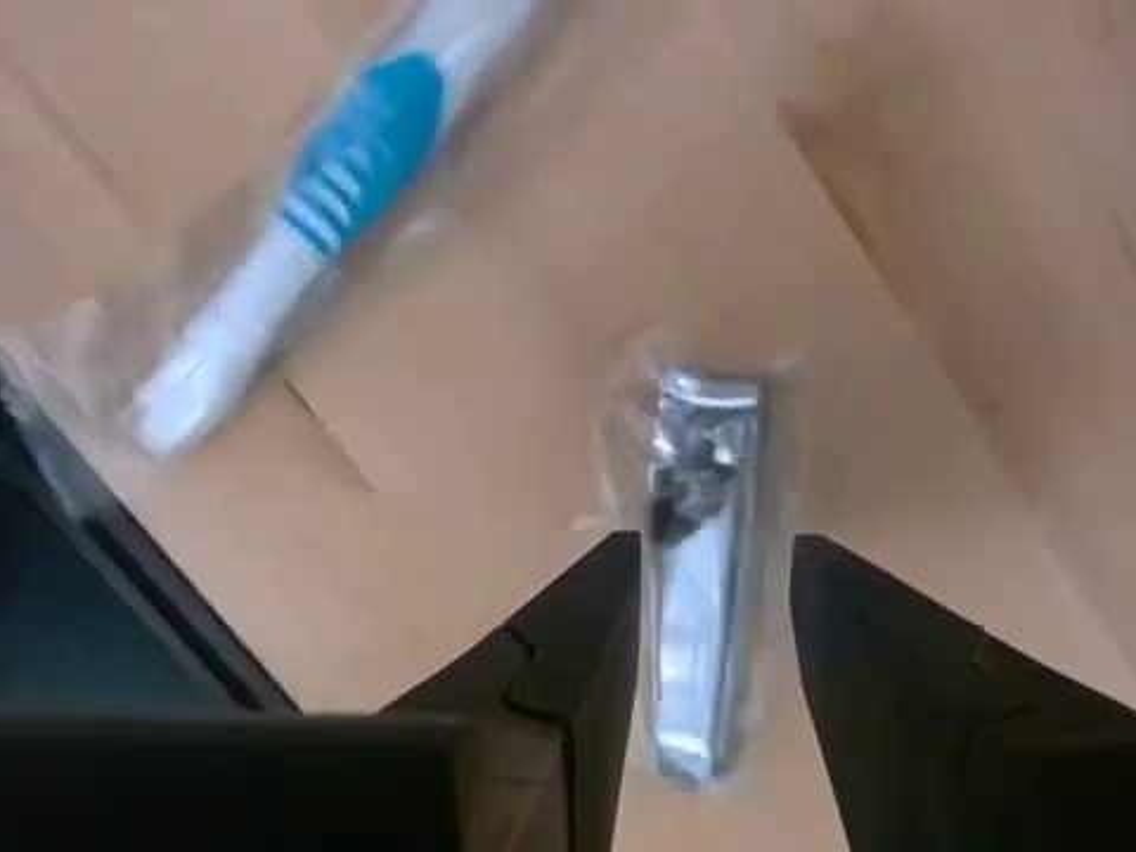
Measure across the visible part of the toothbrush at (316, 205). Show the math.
Real size ≈ 1.2 cm
Edges: (287, 182), (357, 238)
Size in pixels = √((357 - 287)² + (238 - 182)²) = 90 px
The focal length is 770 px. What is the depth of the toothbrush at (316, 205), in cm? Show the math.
Depth = focal length × real size / size in pixels = 770 × 1.2 / 90 = 10.3 cm
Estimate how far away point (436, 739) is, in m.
0.035
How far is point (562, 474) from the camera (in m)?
0.126
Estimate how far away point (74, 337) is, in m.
0.146
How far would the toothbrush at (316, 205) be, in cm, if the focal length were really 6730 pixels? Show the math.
Depth = focal length × real size / size in pixels = 6730 × 1.2 / 90 = 89.7 cm
